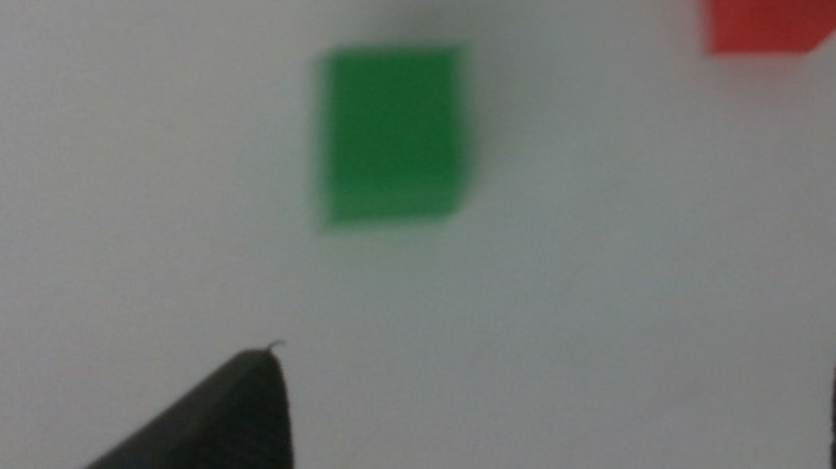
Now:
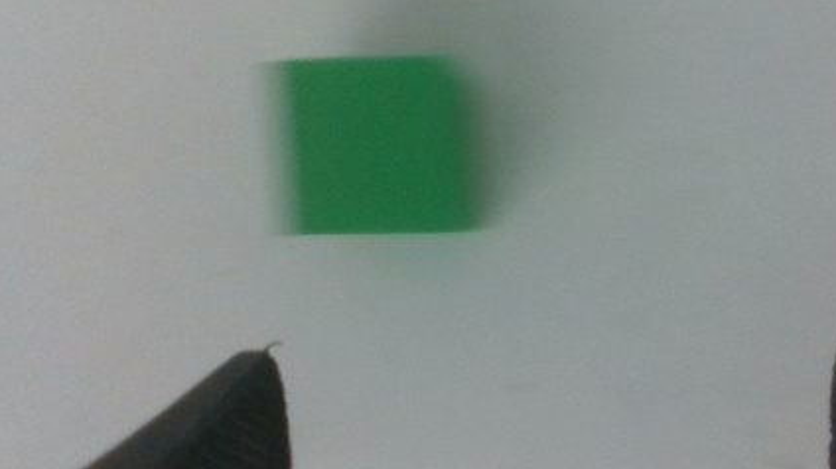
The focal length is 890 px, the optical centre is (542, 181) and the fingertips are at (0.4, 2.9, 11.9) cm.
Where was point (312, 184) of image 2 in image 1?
[345, 162]
